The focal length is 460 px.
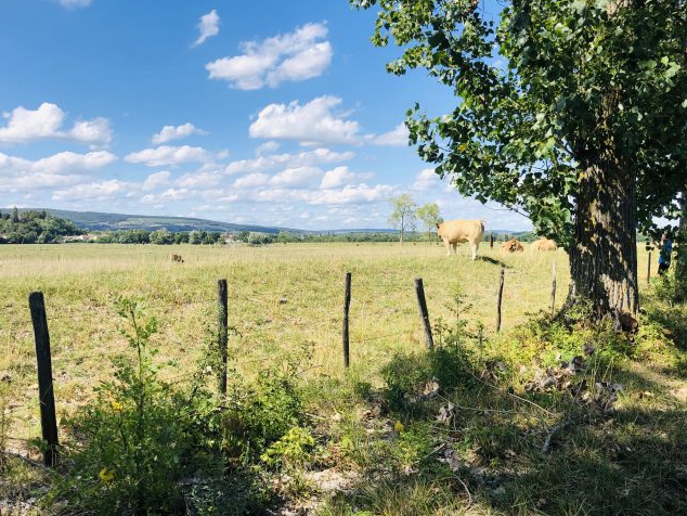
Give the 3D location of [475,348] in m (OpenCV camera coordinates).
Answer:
(2.46, 1.70, 8.62)

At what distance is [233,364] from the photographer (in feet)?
30.8

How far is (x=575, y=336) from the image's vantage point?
7.79 metres

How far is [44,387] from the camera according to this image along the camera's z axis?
5.23m

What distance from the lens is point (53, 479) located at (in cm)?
404

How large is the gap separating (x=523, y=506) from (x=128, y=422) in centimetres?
356

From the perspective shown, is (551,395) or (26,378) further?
(26,378)

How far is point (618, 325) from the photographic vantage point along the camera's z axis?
8.11 meters

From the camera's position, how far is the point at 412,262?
26764 millimetres

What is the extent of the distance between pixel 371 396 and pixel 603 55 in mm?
6027

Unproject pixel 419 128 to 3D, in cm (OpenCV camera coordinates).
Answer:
(134, -228, 826)

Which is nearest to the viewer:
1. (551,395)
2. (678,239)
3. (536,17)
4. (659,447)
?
(659,447)

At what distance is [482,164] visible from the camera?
27.2 ft

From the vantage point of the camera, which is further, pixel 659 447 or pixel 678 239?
pixel 678 239

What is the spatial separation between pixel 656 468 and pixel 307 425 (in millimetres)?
3687

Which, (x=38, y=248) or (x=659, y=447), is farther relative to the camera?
(x=38, y=248)

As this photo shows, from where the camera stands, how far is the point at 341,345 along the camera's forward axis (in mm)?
10695

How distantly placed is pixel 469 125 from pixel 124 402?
272 inches

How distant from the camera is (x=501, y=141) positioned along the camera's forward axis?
8.24 metres

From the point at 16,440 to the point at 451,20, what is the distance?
903 centimetres

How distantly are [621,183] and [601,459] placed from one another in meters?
5.40

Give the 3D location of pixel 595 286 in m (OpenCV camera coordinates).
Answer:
(4.60, 0.54, 8.53)

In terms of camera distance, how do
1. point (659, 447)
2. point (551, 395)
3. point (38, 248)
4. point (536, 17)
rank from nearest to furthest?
point (659, 447) < point (551, 395) < point (536, 17) < point (38, 248)
